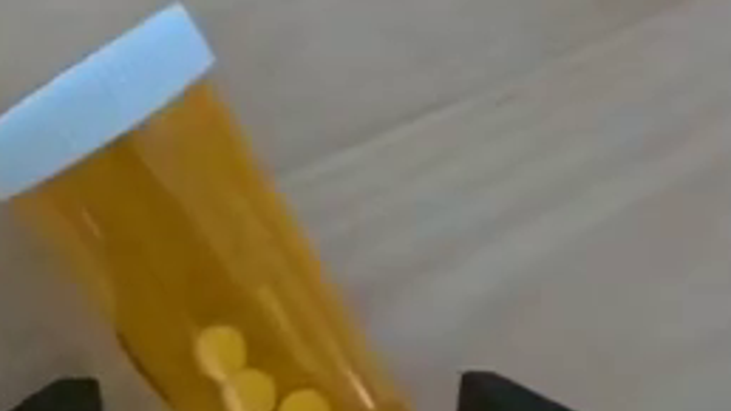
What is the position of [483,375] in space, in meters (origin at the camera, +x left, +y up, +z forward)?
(-0.013, -0.020, 0.108)

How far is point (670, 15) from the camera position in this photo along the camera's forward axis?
13.3 cm

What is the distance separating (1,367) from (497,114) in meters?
0.07

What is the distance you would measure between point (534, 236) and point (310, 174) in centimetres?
3.3

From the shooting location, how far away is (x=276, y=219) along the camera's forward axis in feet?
0.33

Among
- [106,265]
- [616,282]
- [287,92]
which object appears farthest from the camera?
[616,282]

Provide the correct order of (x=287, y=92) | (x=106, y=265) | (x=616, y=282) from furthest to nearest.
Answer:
(x=616, y=282)
(x=287, y=92)
(x=106, y=265)

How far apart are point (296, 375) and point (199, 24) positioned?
0.137ft

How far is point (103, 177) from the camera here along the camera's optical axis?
0.09 meters

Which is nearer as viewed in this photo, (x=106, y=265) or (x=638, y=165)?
(x=106, y=265)

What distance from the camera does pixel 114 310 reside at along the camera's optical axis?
0.314ft

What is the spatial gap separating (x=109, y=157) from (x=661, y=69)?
8.0 centimetres

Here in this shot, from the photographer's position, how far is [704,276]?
0.14 meters

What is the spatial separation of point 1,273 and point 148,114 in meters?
0.03

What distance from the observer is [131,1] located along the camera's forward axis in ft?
0.34

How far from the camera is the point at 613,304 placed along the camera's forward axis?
133mm

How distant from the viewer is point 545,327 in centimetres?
12.9

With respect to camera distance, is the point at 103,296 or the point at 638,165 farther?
the point at 638,165

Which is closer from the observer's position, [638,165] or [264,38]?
[264,38]

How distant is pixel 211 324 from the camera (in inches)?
3.67

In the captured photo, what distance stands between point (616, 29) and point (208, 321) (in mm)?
70

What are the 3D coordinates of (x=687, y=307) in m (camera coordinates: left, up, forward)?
(-0.044, -0.015, 0.138)

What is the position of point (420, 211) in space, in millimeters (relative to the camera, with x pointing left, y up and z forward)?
(-6, -1, 120)
